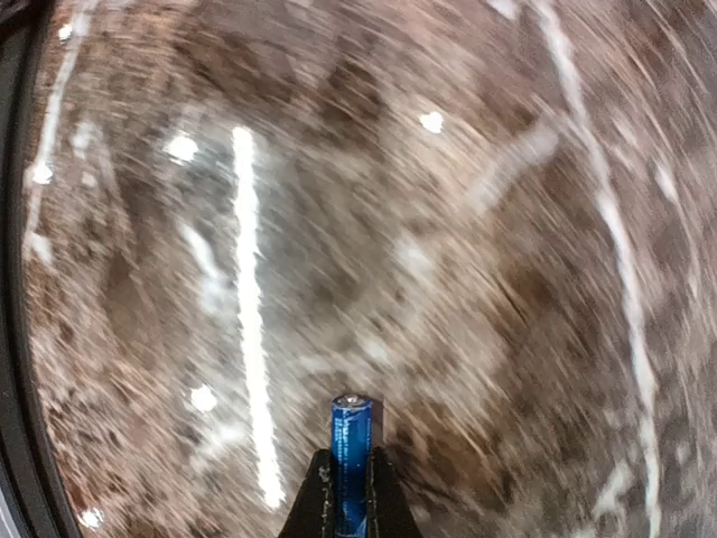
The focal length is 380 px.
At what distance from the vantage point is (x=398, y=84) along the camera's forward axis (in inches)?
3.61

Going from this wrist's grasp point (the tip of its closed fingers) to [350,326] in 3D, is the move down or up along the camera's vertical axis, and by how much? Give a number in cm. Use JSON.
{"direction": "up", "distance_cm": 3.8}

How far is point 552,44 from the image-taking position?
8.6 cm

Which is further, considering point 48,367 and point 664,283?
point 48,367

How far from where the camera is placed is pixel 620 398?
0.09 meters

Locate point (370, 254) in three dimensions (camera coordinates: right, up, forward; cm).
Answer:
(0.5, 0.4, 9.4)

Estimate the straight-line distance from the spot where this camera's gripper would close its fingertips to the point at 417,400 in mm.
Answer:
25

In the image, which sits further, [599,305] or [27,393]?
[27,393]

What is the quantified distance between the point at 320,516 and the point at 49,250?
0.12m

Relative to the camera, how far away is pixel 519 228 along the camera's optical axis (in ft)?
0.29

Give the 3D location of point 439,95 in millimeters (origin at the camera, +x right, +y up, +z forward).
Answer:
(24, 45, 91)

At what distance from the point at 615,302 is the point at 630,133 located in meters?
0.05

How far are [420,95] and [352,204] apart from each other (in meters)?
0.03

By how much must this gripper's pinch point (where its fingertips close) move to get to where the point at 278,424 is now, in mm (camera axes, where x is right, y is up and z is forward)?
(-19, 10, 4)

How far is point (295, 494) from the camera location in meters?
0.10

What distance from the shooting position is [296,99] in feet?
0.31

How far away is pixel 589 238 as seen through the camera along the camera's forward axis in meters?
0.09

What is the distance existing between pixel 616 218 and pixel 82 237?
0.523ft

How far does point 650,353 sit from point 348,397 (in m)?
0.09

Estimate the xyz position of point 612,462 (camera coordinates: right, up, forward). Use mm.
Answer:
(80, -59, 88)

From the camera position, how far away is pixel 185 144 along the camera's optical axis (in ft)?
0.32

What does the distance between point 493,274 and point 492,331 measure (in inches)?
0.57

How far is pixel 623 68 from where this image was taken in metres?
0.08

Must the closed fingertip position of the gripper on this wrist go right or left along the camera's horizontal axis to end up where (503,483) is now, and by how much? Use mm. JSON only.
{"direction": "right", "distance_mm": 44}

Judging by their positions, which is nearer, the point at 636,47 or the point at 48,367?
the point at 636,47
